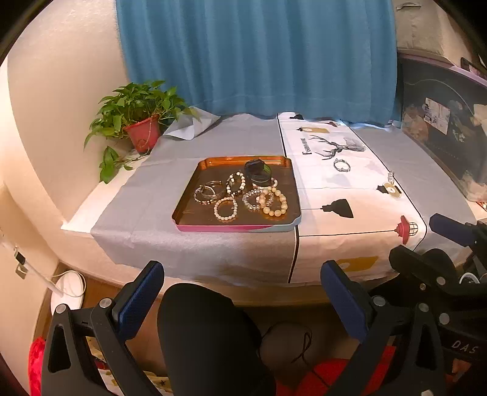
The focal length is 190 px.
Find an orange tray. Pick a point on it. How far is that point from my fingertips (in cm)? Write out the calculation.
Where the fingertips would meet: at (242, 256), depth ≈ 13.1 cm
Orange tray: at (191, 216), depth ≈ 38.1 cm
Ahead = object depth - fingertip depth = 38.1 - 13.1 = 25.0 cm
Right of the fingertips ≈ -10.5 cm
Down from the fingertips ≈ -1.6 cm
Straight-line distance = sqrt(ahead^2 + right^2 + down^2) = sqrt(25.0^2 + (-10.5)^2 + (-1.6)^2) = 27.2 cm
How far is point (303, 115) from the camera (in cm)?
74.9
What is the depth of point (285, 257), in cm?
32.9
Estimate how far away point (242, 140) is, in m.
0.627
